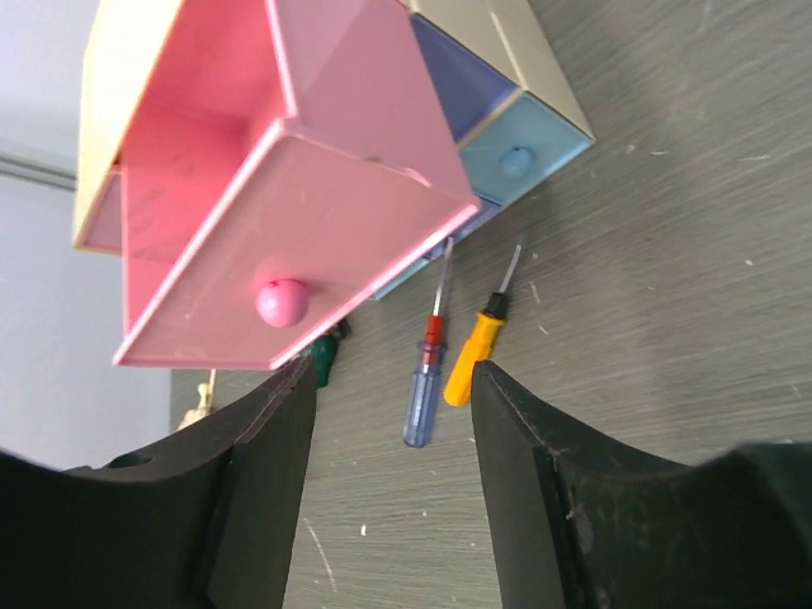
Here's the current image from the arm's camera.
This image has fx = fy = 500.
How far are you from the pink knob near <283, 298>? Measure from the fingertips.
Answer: From the fingertips, the distance to the pink knob near <283, 298> comes to 5.4cm.
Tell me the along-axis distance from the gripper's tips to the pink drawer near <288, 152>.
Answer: The along-axis distance from the fingertips to the pink drawer near <288, 152> works out to 2.8cm.
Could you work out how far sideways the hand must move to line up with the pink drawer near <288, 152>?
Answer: The sideways correction needed to align the end effector with the pink drawer near <288, 152> is 2.6cm to the left.
